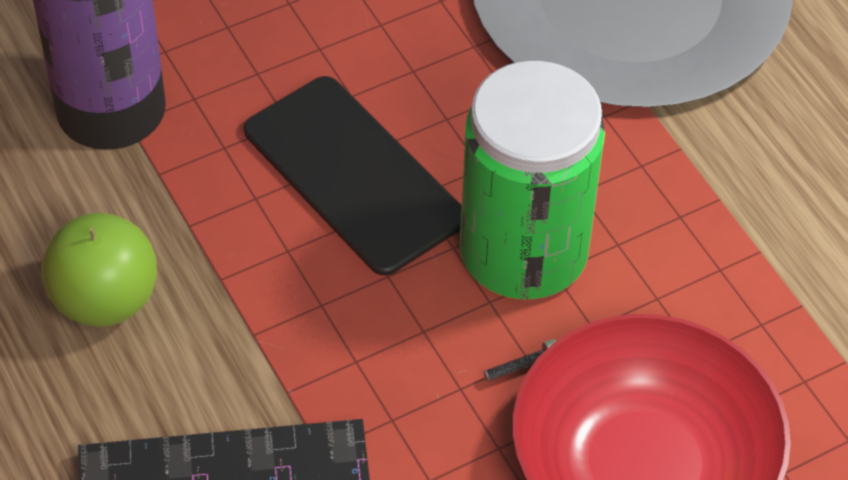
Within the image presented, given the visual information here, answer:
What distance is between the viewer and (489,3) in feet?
4.945

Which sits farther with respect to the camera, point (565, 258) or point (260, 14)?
point (260, 14)

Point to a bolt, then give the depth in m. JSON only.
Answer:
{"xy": [516, 363], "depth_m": 1.335}

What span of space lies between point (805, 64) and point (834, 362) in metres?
0.249

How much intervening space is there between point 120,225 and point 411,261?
19.3cm

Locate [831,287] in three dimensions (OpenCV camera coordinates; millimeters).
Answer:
(267, 31, 1386)

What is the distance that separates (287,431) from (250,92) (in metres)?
0.282

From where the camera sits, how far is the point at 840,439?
131.8cm

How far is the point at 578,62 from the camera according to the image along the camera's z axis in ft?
4.860

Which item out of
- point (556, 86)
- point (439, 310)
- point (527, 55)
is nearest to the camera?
point (556, 86)

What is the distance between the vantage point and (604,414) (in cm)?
132.1

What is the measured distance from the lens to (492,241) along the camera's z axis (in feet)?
4.361

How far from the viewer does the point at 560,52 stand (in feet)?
4.878

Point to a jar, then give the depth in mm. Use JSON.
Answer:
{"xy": [530, 179], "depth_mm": 1268}

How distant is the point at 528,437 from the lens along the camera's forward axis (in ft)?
4.209

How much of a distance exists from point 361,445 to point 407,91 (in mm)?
293

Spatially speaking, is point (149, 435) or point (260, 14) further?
point (260, 14)

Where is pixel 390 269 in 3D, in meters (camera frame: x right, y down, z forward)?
(-0.022, 0.019, 1.380)

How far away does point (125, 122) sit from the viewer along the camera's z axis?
1.424 meters
